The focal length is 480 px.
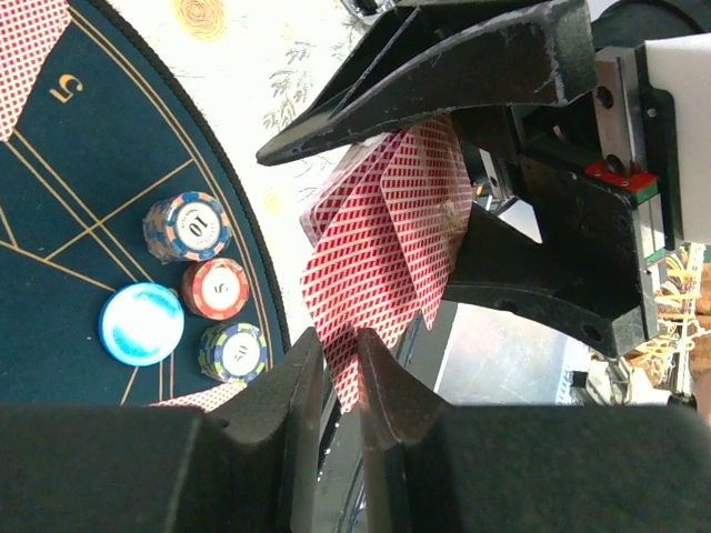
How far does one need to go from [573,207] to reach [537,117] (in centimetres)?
3.5

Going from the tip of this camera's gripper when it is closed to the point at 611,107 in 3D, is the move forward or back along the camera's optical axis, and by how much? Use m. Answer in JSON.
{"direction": "back", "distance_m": 0.025}

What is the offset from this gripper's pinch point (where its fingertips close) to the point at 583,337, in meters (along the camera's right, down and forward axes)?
(0.082, 0.004, 0.014)

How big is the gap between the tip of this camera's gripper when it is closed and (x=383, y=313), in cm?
1.5

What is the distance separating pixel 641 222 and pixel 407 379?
0.08m

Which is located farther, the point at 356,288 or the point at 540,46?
the point at 356,288

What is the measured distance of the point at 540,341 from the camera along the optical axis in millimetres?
722

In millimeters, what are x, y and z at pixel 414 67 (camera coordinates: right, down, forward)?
(17, -56, 135)

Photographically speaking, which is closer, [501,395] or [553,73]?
[553,73]

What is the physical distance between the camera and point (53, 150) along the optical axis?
0.833 ft

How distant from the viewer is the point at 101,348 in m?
0.27

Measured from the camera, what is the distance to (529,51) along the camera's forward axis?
4.25 inches

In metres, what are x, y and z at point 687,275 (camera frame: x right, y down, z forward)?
(2.317, 0.066, 3.339)

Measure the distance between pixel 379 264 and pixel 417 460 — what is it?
0.10 m

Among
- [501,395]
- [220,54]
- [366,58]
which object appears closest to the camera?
[366,58]

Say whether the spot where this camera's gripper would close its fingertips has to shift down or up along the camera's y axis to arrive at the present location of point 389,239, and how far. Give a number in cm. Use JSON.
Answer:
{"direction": "up", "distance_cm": 2.9}

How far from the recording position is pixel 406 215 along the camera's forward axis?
15.2 centimetres

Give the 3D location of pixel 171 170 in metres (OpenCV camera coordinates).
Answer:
(-0.117, -0.061, 0.302)

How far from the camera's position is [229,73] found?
339 mm

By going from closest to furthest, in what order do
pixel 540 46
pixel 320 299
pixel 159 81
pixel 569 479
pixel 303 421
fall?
pixel 569 479 < pixel 303 421 < pixel 540 46 < pixel 320 299 < pixel 159 81

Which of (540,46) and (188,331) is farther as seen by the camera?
(188,331)

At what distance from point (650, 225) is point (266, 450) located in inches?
5.12

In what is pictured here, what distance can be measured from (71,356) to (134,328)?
0.04 m

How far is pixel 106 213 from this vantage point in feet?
0.90

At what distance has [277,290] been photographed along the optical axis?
36.4cm

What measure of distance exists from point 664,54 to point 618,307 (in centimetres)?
7.4

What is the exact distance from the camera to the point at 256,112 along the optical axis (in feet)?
1.17
